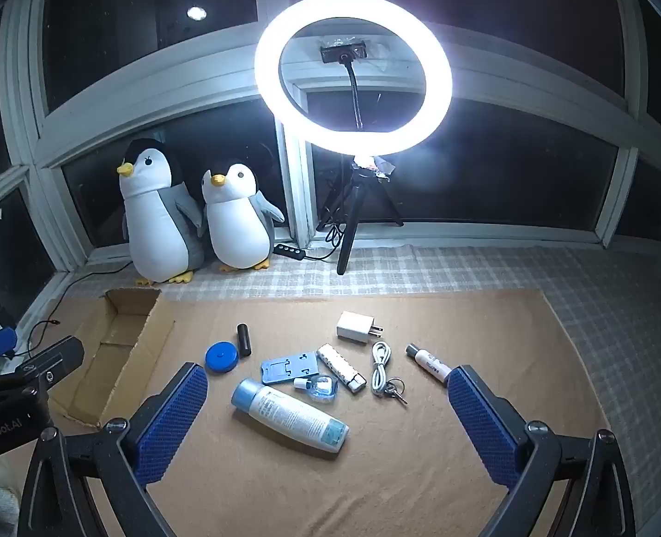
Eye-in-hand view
For this image, determine the depth of the point at 370,451.
[1] 27.3 centimeters
[2] 55.7 centimeters
Answer: 1
Given the point at 452,467 and the point at 187,138, return the one closer to the camera.
[1] the point at 452,467
[2] the point at 187,138
Answer: 1
Please compute the straight-line distance between the point at 187,138 and the point at 452,467.
[1] 21.1 centimeters
[2] 70.7 centimeters
[3] 38.6 centimeters
[4] 11.5 centimeters
Answer: 2
How far into the scene is the point at 295,115, counting from the camera?
[1] 9.4 centimeters
[2] 37.7 centimeters
[3] 18.8 centimeters
Answer: 2
The point at 493,356 vs the point at 260,325: is the first one farther from the camera?
[1] Yes
[2] No
Answer: 2
How far apart, point to point, are the point at 493,356 and the point at 295,115?
[1] 211.1 centimeters
[2] 452.5 centimeters
[3] 45.9 centimeters
[4] 98.5 centimeters
Answer: 3
